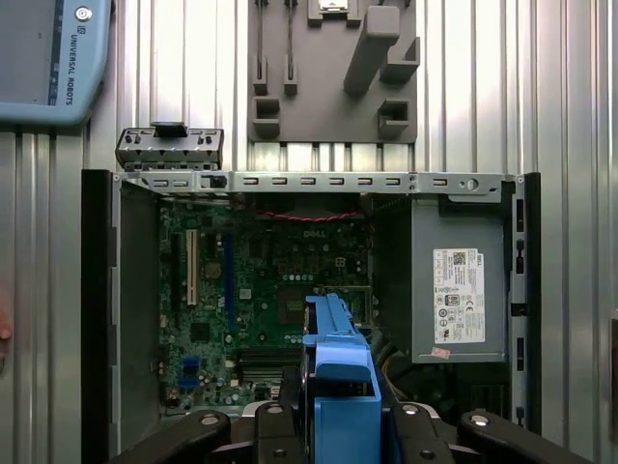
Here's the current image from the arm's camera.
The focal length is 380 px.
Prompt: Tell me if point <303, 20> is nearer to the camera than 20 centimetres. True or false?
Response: False.

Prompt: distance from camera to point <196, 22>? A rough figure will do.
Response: Somewhere near 46 centimetres.

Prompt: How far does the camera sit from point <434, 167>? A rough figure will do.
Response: About 48 centimetres.

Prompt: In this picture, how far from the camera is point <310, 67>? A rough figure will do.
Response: Depth: 46 centimetres.

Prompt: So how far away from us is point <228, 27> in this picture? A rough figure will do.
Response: I'd estimate 47 centimetres.

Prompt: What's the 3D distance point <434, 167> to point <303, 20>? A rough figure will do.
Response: Close to 24 centimetres.

